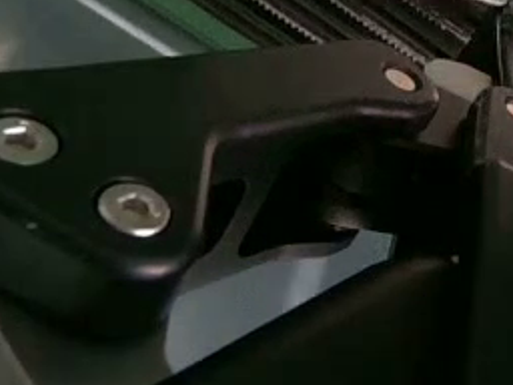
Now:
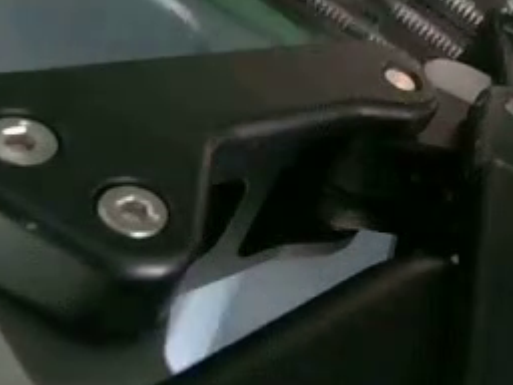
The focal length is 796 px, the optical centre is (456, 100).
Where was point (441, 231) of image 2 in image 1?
on the gripper
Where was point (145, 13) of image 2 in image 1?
hidden
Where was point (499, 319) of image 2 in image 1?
on the gripper
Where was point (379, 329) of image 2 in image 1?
on the gripper
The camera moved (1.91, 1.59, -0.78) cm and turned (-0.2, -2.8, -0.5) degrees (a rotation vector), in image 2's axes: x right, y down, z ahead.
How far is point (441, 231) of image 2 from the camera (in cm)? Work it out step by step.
Same point in image 1: it moves with the camera, so can't triangulate
Depth by eye ≈ 10.3 cm
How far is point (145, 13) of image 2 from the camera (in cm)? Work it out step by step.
Same point in image 1: hidden, so can't triangulate
Depth by eye ≈ 17.7 cm
